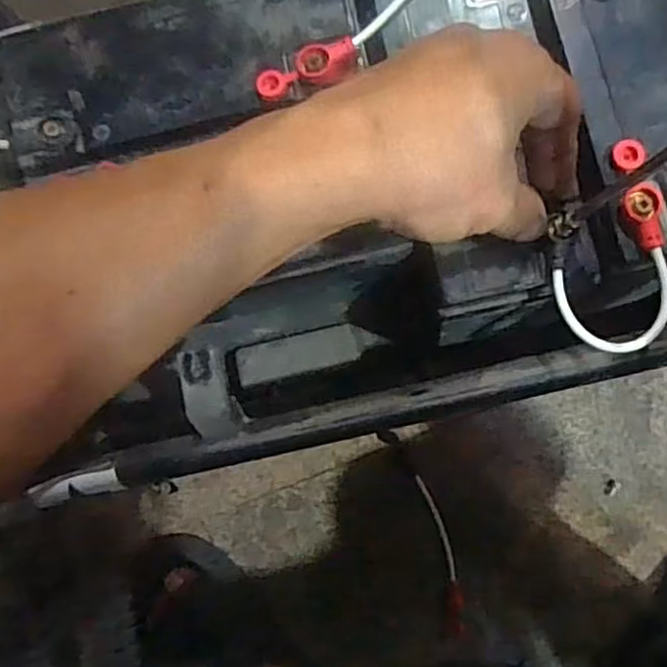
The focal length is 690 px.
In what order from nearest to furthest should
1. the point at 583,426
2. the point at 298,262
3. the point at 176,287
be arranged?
the point at 176,287
the point at 298,262
the point at 583,426

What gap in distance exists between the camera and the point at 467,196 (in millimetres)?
233

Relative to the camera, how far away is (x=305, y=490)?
0.625m

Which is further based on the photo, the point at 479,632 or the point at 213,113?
the point at 479,632

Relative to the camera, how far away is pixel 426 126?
0.218 metres

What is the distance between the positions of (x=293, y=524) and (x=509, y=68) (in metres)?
0.483

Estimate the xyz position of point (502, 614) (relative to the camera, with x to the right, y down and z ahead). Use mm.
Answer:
(152, 251, 603)

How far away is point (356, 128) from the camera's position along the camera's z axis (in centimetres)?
21.1

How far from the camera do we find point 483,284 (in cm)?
30.1

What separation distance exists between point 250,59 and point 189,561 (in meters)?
0.450

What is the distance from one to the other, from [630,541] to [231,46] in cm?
51.4

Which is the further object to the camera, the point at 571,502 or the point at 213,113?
the point at 571,502

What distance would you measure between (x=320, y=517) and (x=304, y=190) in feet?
1.536

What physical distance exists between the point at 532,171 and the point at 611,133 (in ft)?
0.157

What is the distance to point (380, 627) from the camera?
1.967 feet

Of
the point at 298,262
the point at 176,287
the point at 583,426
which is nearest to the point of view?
the point at 176,287

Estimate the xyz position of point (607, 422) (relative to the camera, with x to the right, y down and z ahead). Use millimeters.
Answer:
(241, 79, 589)

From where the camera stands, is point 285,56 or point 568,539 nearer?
point 285,56

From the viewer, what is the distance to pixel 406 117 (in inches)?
8.54

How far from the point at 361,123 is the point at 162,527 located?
1.687 feet

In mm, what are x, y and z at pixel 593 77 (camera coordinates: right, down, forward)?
(120, -117, 310)

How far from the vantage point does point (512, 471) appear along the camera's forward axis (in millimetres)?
600

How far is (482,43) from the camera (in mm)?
234
